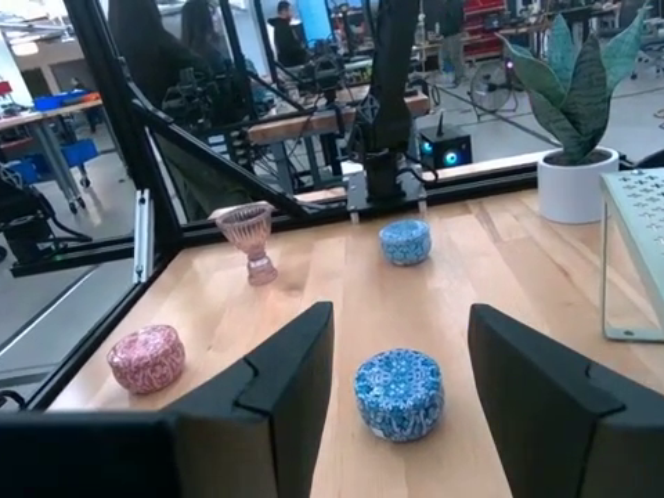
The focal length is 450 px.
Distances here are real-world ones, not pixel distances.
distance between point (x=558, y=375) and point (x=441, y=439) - 26 centimetres
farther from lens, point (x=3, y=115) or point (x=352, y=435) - point (x=3, y=115)
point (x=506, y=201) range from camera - 65 centimetres
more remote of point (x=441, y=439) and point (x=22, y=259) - point (x=22, y=259)
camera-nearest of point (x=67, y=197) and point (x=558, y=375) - point (x=558, y=375)
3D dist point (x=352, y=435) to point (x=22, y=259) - 70 centimetres
